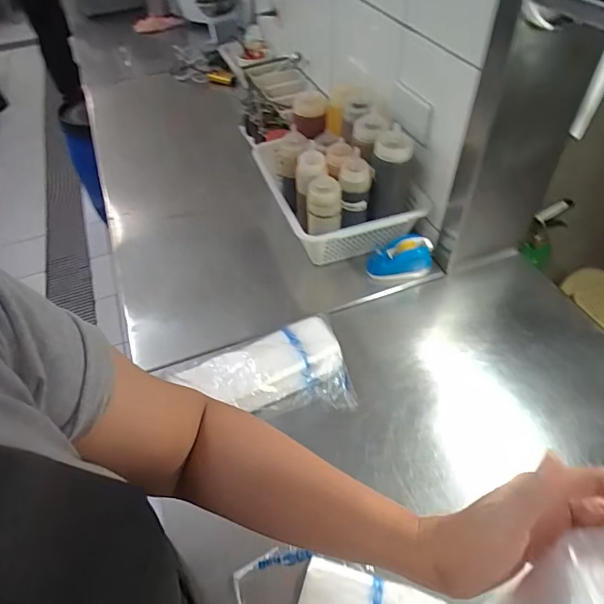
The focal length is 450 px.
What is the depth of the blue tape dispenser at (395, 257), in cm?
84.0
